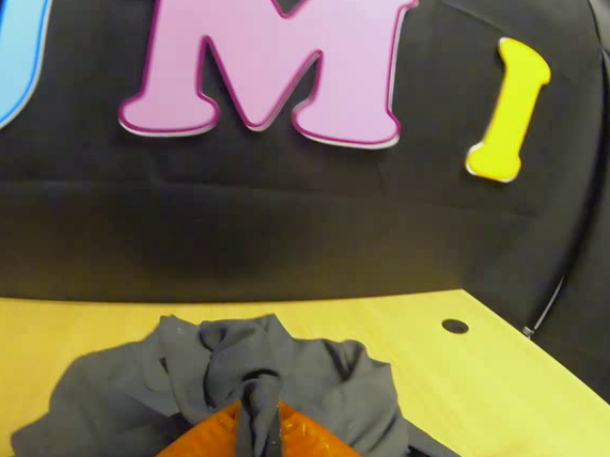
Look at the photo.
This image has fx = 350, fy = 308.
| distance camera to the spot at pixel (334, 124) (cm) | 42.4 |
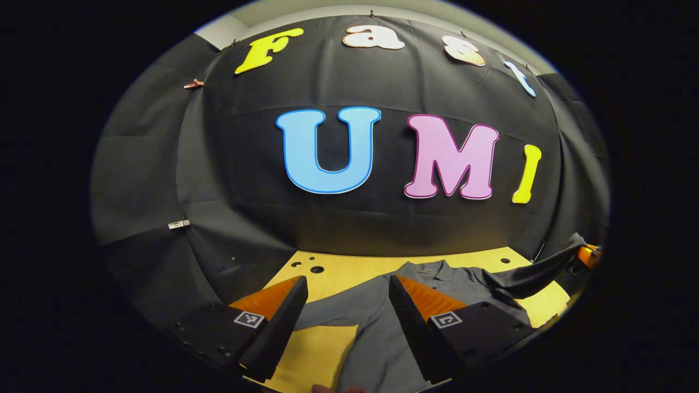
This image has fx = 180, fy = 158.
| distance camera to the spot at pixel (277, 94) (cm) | 46.8 |
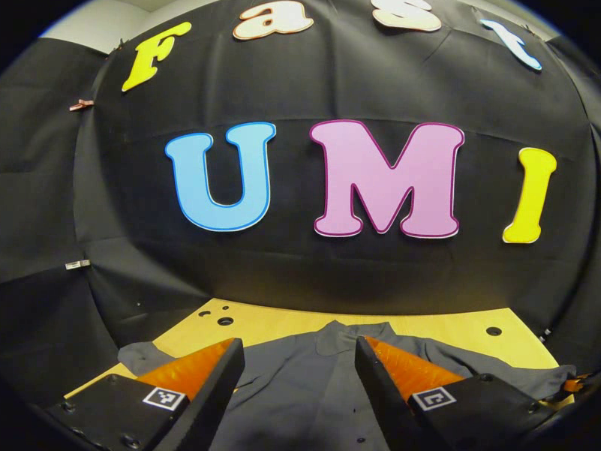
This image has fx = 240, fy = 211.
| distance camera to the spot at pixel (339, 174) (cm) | 53.0 |
